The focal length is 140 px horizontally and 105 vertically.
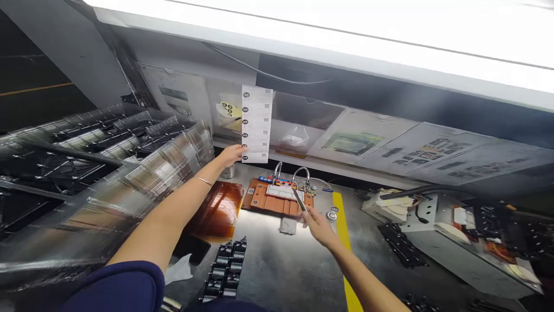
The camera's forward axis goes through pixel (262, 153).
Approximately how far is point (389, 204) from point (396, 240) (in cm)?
19.7

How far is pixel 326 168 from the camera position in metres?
0.694

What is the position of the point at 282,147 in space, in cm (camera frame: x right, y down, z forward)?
(8.8, -3.8, 60.0)

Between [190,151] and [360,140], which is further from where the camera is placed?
[360,140]

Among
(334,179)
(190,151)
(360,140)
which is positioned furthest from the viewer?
(334,179)

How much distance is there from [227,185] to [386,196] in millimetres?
801

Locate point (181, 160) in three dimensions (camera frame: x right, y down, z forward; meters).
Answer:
(-0.226, 0.026, 0.377)

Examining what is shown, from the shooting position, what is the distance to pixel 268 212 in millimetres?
602

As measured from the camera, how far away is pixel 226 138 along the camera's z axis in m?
0.656

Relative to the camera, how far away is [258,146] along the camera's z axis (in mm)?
460

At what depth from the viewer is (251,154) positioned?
0.469 m

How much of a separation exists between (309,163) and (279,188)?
0.726 feet

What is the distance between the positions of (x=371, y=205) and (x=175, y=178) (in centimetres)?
86.7

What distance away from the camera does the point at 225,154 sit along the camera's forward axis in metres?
0.419

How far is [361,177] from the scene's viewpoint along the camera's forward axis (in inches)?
27.91

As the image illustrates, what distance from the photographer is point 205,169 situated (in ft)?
1.253

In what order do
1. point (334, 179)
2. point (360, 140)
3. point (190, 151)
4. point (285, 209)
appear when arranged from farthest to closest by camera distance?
point (334, 179), point (285, 209), point (360, 140), point (190, 151)

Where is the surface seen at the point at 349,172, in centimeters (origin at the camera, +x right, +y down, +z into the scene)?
(45.0, 13.1, 70.0)

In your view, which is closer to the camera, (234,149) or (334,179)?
(234,149)

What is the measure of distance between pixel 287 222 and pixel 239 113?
0.611 meters

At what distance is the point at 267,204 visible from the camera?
22.48 inches

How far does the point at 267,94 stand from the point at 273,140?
24.6cm
